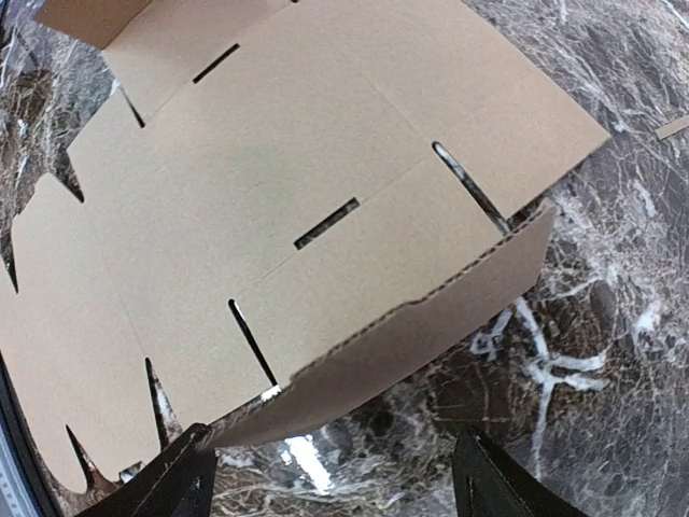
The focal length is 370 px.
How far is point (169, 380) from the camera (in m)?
0.157
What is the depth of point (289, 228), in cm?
14.6
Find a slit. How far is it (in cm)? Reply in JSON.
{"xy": [352, 204], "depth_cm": 13.9}
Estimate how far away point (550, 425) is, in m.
0.113
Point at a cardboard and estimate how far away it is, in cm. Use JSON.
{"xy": [317, 119], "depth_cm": 14.7}
